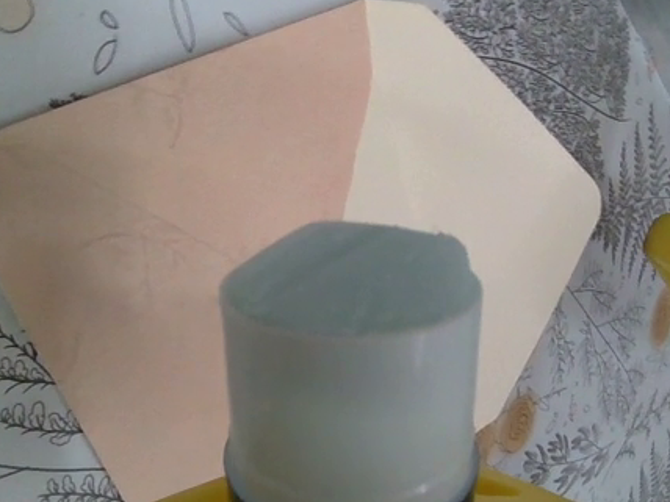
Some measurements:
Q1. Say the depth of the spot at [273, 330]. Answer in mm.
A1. 45

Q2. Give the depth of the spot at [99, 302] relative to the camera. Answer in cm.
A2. 12.4

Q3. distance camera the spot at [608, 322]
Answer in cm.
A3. 32.0

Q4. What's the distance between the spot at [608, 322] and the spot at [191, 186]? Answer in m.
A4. 0.261

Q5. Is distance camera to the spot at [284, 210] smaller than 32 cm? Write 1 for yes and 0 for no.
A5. 1

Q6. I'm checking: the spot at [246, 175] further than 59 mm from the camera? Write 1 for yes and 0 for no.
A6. 1

